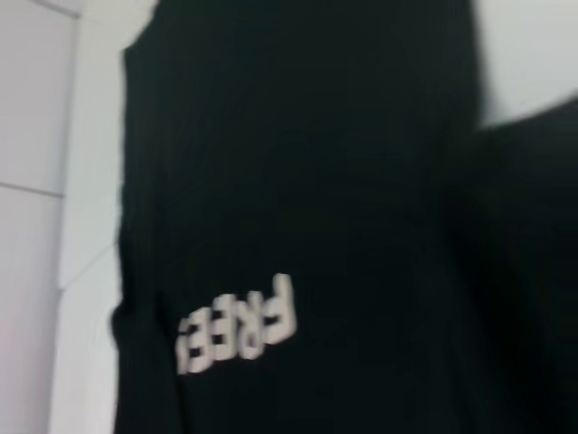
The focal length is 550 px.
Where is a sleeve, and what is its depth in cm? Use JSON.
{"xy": [510, 202], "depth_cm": 27.2}
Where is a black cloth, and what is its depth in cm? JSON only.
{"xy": [300, 131], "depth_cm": 42.8}
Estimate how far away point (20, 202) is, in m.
0.937
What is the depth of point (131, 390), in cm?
57.1
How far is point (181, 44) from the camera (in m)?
0.656
